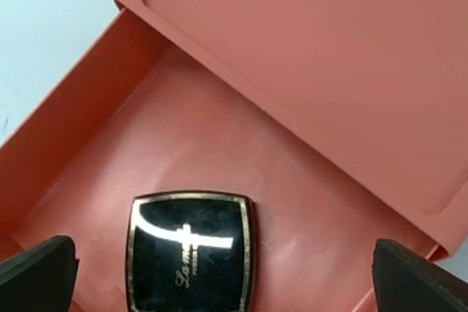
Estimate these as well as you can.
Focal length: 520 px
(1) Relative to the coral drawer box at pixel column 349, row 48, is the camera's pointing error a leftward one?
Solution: yes
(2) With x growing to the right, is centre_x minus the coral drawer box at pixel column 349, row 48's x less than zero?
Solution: yes
